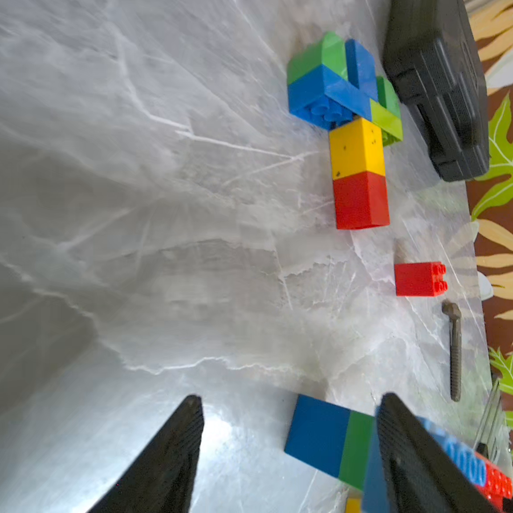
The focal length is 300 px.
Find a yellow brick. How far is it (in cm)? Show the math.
Position in the image: (356, 139)
Edge pixels: (354, 120), (358, 173)
Size in the image = √((358 - 354)² + (173 - 120)²) = 53 px
True size ≈ 3.9 cm
Distance = focal length · true size / size in the image = 300 · 3.9 / 53 = 22.1 cm
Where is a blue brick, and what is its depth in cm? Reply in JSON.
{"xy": [326, 102], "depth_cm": 21.1}
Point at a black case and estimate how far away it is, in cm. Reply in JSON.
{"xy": [433, 66], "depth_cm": 32.5}
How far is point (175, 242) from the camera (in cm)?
14.2
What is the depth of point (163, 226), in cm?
13.8
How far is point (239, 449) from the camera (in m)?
0.157
